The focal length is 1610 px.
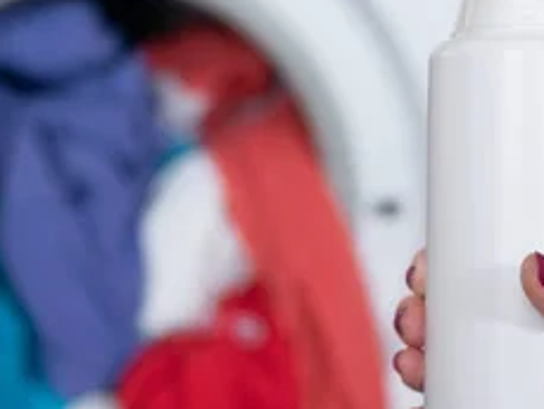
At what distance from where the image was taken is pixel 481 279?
2.04ft

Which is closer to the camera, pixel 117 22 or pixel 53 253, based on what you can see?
pixel 53 253

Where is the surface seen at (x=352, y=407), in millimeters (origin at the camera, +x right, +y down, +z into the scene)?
(52, 132, 1050)

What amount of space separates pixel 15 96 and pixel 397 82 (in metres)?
0.28

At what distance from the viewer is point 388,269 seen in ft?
3.46

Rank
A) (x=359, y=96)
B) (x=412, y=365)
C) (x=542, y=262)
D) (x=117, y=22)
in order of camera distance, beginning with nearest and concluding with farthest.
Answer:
(x=542, y=262), (x=412, y=365), (x=359, y=96), (x=117, y=22)

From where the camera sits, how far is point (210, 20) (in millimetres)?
1213

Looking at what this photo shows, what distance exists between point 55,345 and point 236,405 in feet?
0.42

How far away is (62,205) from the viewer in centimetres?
108

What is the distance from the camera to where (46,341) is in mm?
1066

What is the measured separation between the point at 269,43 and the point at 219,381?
0.22 m

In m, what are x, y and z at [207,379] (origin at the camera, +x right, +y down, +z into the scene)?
(-0.04, 0.11, 1.04)

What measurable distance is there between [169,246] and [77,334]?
87mm

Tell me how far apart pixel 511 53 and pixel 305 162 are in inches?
20.0

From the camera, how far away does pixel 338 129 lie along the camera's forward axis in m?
1.05

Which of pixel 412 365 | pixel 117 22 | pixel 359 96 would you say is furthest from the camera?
pixel 117 22

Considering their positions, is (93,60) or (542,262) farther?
(93,60)

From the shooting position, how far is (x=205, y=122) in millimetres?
1164

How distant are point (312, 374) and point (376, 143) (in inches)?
6.3

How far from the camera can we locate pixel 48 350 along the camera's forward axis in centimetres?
107

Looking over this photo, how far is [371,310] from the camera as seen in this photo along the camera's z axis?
105 cm

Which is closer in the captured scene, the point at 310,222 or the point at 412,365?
the point at 412,365

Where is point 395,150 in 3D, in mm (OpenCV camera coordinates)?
(79, -34, 1046)
